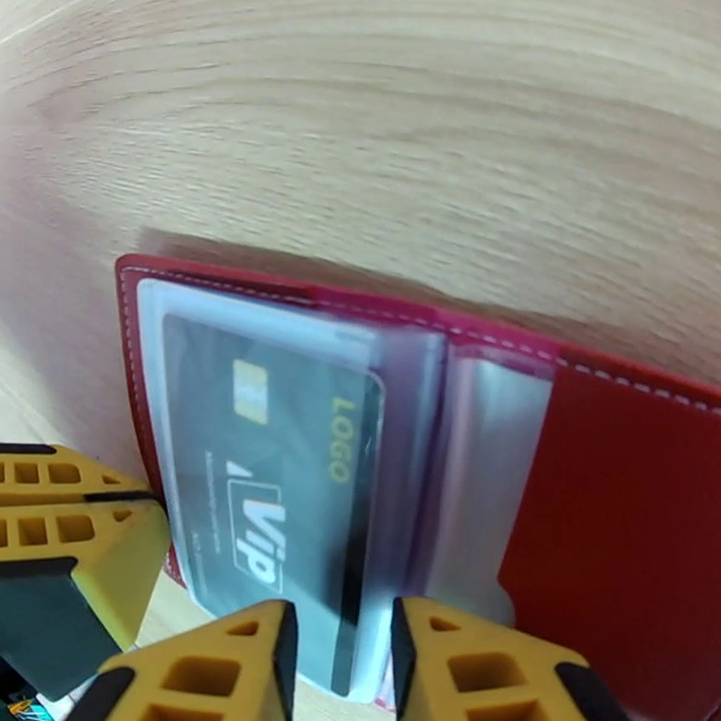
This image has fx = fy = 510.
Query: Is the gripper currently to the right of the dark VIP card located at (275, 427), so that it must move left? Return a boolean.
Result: true
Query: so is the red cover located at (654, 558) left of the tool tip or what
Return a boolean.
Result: false
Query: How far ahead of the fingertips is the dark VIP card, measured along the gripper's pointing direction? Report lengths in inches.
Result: 0.8 inches
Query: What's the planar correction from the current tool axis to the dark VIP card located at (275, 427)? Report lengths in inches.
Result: left 0.5 inches / up 1.3 inches
